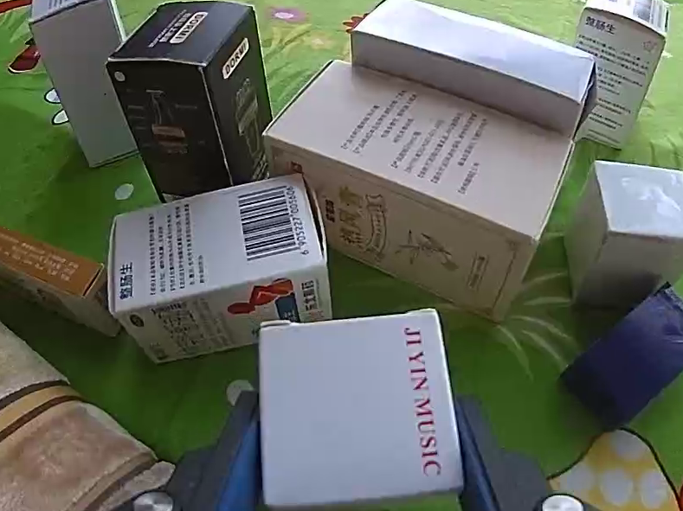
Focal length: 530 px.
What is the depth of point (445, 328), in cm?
18.8
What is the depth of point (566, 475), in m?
0.16
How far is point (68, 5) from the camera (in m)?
0.17
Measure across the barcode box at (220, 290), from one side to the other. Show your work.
True size ≈ 5.3 cm
Opposite edges: (197, 194), (235, 348)
Size in the image = √((235 − 197)² + (348 − 194)²) = 159 px
